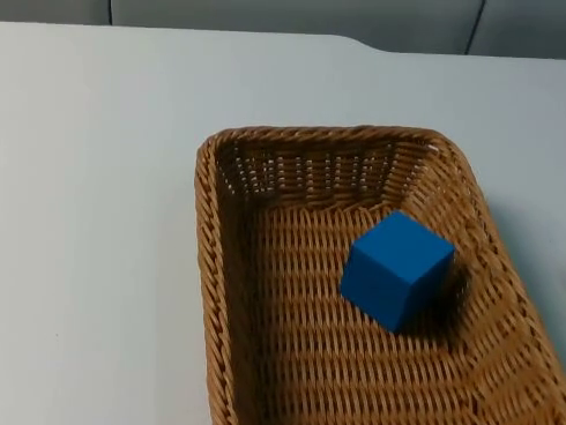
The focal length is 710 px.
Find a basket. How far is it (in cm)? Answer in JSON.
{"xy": [213, 312], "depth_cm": 42.2}
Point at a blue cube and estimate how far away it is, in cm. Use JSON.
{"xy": [396, 268], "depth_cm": 45.2}
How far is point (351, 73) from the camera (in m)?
0.718
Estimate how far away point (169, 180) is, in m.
0.598
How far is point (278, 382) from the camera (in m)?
0.458
